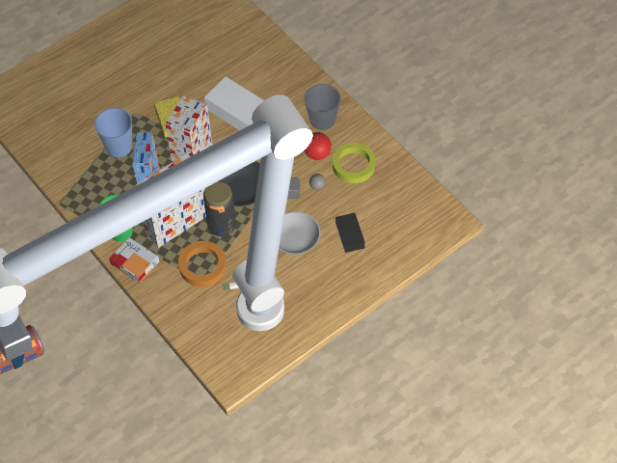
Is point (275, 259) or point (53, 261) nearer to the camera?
point (53, 261)

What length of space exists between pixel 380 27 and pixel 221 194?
5.636 feet

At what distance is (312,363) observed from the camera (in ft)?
12.783

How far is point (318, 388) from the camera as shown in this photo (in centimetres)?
385.3

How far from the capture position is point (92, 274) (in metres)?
4.067

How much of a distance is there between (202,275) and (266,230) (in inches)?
15.46

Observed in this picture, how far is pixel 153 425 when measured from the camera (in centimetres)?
379.8

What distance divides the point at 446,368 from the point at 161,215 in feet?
3.957

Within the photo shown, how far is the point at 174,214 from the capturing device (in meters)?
3.070

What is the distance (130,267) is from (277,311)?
1.187ft

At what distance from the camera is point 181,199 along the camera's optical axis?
245.0 centimetres

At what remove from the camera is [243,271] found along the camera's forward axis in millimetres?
2908

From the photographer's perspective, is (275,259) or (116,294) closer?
(275,259)

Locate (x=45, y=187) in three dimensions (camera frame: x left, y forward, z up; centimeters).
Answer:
(63.8, 322.3, 10.7)

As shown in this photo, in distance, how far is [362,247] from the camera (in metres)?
3.112

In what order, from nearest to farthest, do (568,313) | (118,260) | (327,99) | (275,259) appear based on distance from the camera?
1. (275,259)
2. (118,260)
3. (327,99)
4. (568,313)

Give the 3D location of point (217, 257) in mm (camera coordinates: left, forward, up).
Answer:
(212, 3092, -60)
